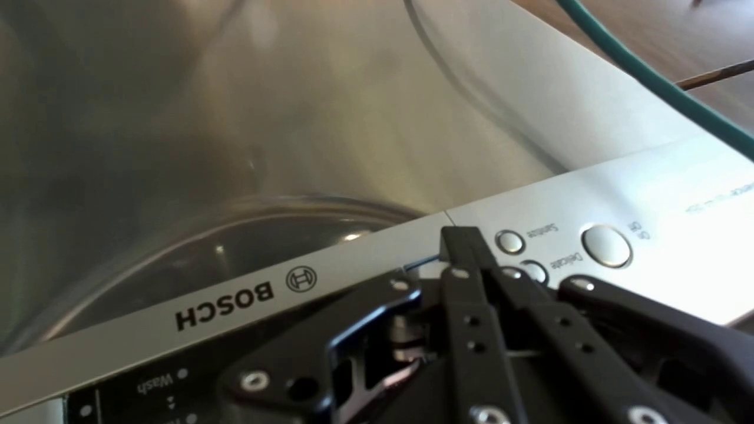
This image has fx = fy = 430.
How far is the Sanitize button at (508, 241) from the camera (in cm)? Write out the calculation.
Physical span ~ 1.2 cm
Edge pixels: (497, 233), (522, 250)
Span in pixels = sqrt((522 - 497)**2 + (250 - 233)**2) = 30 px
Depth = focal length * physical span / span in pixels = 430 * 1.2 / 30 = 17.2 cm
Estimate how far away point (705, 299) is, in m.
0.180
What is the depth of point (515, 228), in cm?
18.8
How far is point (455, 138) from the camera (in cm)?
25.4
